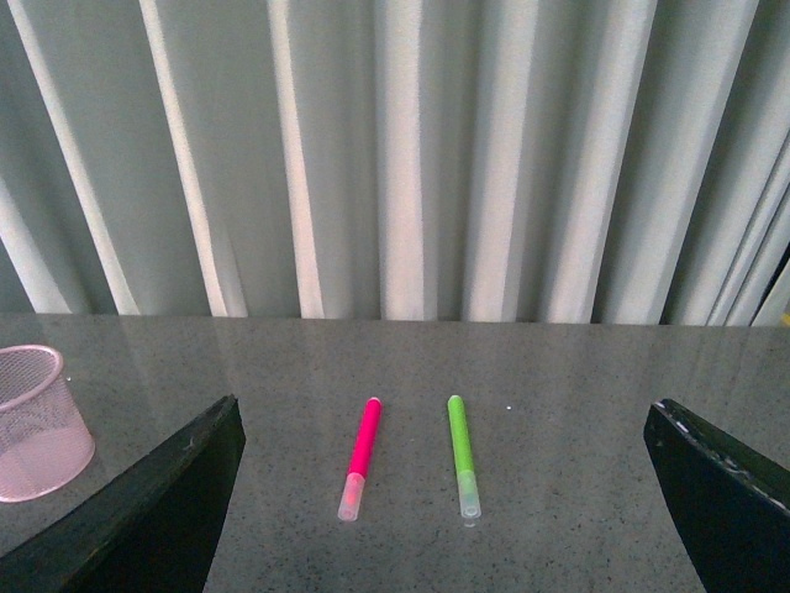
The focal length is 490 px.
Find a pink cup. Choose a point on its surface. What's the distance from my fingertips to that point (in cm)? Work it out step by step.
Where the fingertips would meet: pixel (434, 413), depth ≈ 10.0 cm
Pink cup: pixel (35, 421), depth ≈ 37.8 cm
Forward = object depth - fingertip depth = 37.8 - 10.0 = 27.8 cm
Right of the fingertips ≈ -28.8 cm
Down from the fingertips ≈ 7.0 cm
Straight-line distance = sqrt(forward^2 + right^2 + down^2) = sqrt(27.8^2 + (-28.8)^2 + 7.0^2) = 40.6 cm
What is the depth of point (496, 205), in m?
0.576
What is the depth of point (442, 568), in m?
0.352
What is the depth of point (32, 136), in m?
0.584
